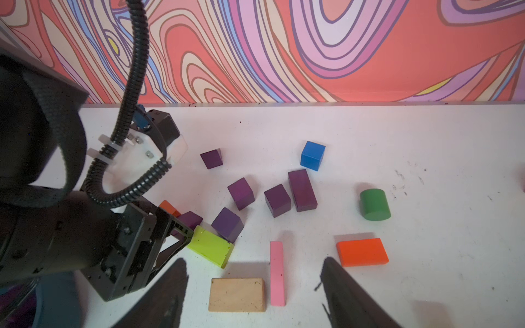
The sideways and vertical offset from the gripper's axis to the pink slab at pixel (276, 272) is 1.0 inches right and 4.3 inches down.
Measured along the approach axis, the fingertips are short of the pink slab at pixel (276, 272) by 2.9 inches.
